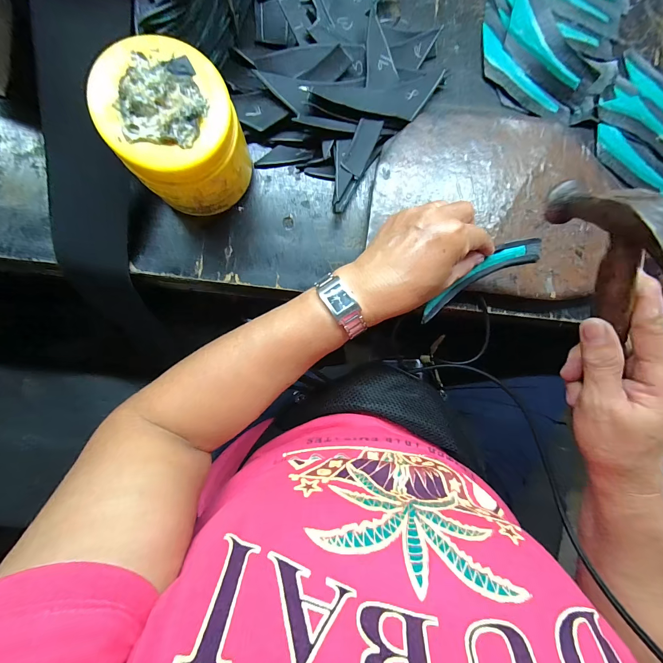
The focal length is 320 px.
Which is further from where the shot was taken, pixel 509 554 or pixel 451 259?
pixel 451 259

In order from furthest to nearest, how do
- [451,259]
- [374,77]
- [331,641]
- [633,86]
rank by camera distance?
1. [633,86]
2. [374,77]
3. [451,259]
4. [331,641]

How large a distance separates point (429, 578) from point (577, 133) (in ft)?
1.368

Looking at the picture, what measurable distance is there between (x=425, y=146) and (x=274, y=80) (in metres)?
0.151

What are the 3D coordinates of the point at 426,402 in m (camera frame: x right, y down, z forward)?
(0.101, 0.076, 0.341)

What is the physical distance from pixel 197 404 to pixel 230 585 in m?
0.124

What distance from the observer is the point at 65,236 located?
29.1 cm

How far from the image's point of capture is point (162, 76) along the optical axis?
21.7cm

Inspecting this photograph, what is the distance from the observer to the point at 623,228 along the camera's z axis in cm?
18.1

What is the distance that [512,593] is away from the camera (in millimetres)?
169

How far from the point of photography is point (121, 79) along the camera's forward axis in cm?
21.4

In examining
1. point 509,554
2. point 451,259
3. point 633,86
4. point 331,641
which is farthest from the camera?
point 633,86

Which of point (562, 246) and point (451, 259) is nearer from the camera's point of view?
point (451, 259)

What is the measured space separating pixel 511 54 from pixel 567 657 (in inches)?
18.59

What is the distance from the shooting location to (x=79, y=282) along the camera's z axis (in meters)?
0.329

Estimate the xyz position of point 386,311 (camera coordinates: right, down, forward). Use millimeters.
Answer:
(44, -16, 256)

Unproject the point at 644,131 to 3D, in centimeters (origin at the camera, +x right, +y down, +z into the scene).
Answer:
(32.5, -20.7, 33.2)

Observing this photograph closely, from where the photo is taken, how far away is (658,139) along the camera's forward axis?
13.10 inches

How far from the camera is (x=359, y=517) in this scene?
0.188m

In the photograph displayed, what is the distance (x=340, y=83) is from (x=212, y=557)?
36.8 cm

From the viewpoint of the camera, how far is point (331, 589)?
153mm

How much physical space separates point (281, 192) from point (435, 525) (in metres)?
0.308

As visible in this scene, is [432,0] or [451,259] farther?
[432,0]
